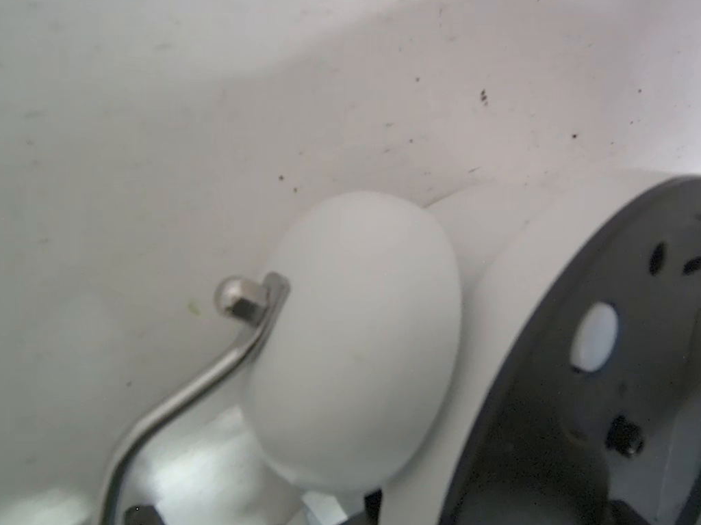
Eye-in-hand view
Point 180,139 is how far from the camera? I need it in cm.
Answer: 8.5 centimetres
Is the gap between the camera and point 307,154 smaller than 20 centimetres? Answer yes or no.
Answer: yes
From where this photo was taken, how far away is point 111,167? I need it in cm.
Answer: 8.1 centimetres
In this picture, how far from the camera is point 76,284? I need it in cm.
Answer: 8.4 centimetres
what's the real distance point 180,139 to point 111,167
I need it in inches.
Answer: 0.5 inches
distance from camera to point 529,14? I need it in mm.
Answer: 119 millimetres
